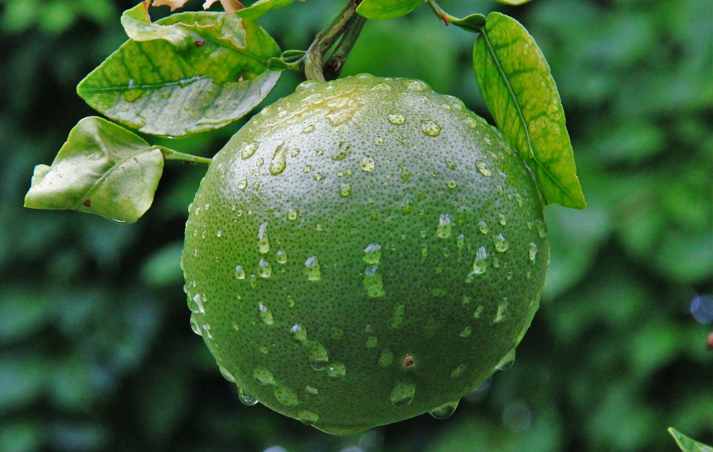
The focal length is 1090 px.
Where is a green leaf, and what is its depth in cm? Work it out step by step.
Position in the image: (182, 73)
Endpoints: (77, 91), (279, 53)
Span in the image = √((279 - 77)² + (91 - 53)²) = 206 px
Real span ≈ 5.0 cm
Depth = focal length × real span / span in the image = 1090 × 5.0 / 206 = 26.5 cm
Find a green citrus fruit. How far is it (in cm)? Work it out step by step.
Position in the image: (365, 254)
Endpoints: (194, 329), (533, 180)
Span in the image = √((533 - 194)² + (329 - 180)²) = 370 px
Real span ≈ 8.1 cm
Depth = focal length × real span / span in the image = 1090 × 8.1 / 370 = 23.9 cm
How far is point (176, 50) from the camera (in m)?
0.261
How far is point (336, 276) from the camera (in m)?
0.232
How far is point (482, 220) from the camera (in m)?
0.240
